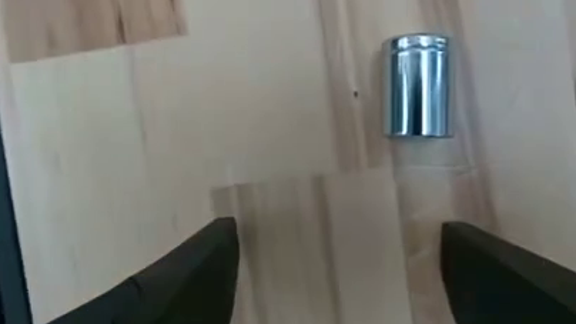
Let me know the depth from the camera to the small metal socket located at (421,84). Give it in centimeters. 9.1 centimeters.
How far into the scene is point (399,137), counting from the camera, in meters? 0.098 meters.
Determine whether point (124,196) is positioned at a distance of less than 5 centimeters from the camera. No.
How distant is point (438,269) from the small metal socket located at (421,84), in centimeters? 4.0 centimeters.
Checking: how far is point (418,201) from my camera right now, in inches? 3.9 inches.
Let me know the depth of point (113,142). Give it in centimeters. 10.4 centimeters.
